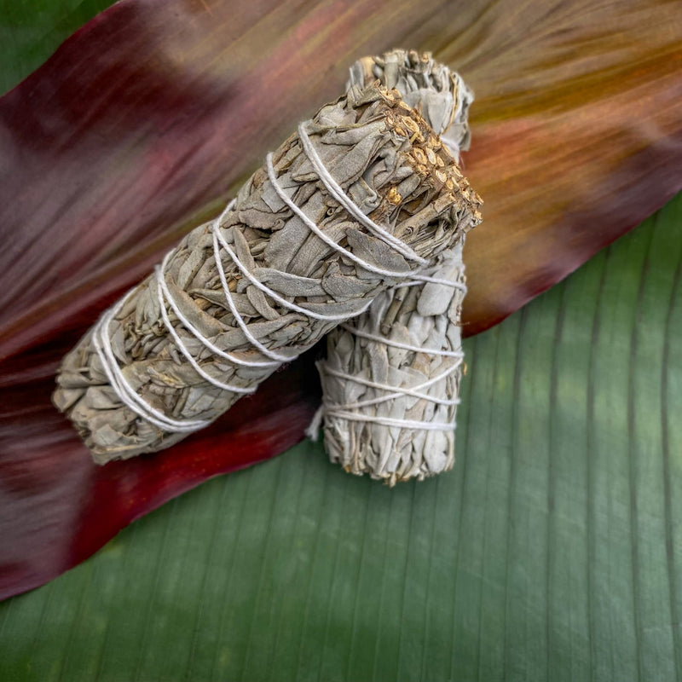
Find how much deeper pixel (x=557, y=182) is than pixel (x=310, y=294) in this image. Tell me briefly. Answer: Pixel (x=557, y=182) sits 0.057 meters further back.
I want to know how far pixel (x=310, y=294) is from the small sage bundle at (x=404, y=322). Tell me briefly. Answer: 0.035 meters
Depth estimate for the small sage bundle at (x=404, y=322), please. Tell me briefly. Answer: Its depth is about 0.226 meters.
